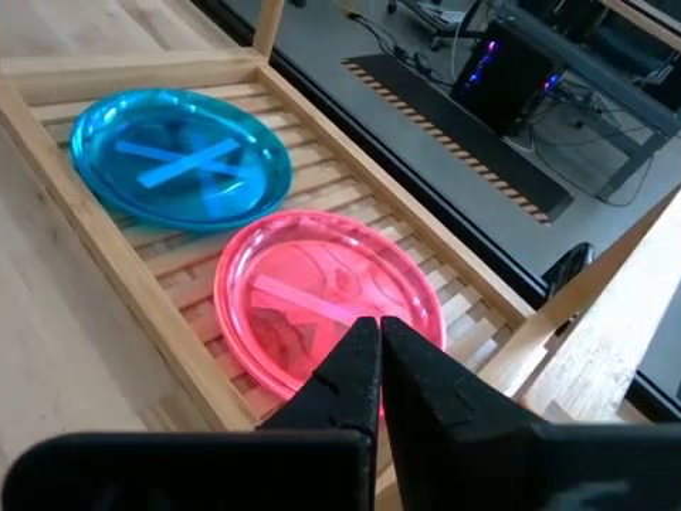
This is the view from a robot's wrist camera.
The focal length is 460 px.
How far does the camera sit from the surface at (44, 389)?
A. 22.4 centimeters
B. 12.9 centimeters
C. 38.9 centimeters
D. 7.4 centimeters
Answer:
A.
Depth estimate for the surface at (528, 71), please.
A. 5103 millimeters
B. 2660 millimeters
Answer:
B.
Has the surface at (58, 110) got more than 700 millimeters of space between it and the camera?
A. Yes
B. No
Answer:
B.
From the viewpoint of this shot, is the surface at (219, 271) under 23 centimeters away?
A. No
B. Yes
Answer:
A.
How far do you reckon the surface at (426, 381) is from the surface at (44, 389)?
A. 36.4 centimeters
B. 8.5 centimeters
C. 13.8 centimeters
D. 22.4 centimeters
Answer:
D.
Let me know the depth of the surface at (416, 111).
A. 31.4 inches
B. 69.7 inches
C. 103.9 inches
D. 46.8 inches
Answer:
C.
